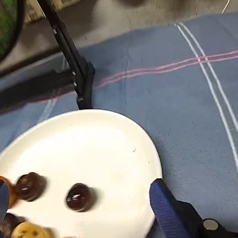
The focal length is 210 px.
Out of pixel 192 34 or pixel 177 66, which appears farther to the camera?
pixel 192 34

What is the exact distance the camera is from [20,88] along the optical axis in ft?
1.362

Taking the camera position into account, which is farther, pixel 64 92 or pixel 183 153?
pixel 64 92

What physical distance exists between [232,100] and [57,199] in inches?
10.09

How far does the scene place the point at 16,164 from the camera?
29.7 centimetres

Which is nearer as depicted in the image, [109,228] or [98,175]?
[109,228]

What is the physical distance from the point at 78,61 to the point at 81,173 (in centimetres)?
22.4

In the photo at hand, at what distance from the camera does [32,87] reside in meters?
0.412

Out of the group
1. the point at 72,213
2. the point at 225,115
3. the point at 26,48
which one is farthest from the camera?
the point at 26,48

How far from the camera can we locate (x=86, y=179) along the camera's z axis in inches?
9.87

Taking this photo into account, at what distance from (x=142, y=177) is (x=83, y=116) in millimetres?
132

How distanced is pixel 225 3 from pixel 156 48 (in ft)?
2.297

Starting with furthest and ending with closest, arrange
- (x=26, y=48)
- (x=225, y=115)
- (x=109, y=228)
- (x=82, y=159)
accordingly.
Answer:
(x=26, y=48)
(x=82, y=159)
(x=225, y=115)
(x=109, y=228)

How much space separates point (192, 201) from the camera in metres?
0.190

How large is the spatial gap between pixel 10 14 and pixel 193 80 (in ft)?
1.073

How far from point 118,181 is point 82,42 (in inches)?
36.84

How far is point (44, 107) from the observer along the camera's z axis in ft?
1.379

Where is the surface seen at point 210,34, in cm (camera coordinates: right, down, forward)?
(19.2, -16.8, 38.1)

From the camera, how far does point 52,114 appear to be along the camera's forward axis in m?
0.391

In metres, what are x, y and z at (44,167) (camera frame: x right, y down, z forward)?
(-0.105, 0.070, 0.284)

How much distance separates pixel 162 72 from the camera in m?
0.351

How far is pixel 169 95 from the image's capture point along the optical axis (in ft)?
0.999

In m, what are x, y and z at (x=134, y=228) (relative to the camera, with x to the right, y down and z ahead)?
(0.017, 0.097, 0.172)
